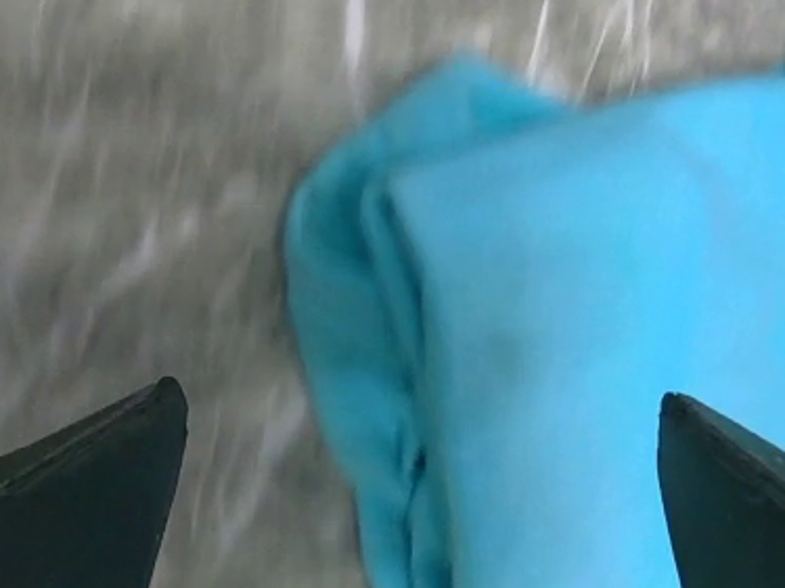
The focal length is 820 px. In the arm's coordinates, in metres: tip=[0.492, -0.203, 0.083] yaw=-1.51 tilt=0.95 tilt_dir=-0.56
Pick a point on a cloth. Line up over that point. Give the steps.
Cloth: pixel (518, 264)
Going straight down, the gripper lands at: (261, 349)
Offset right in the picture ≈ 0.048 m
Offset up in the picture ≈ 0.021 m
Picture right, in the arm's axes = (cos(yaw), sin(yaw)) = (cos(-1.51), sin(-1.51)) = (0.061, -0.998)
Picture up, in the arm's axes = (-sin(yaw), cos(yaw)) = (0.998, 0.061)
Move = offset right * picture right + offset up * picture up = 0.048 * (0.061, -0.998) + 0.021 * (0.998, 0.061) = (0.024, -0.047) m
Goal = tip + move = (0.492, -0.203) + (0.024, -0.047) = (0.516, -0.250) m
Distance to move = sqrt(0.024^2 + (-0.047)^2) = 0.053 m
Lined up before the move (within 0.02 m)? 0.053 >= 0.02, so no
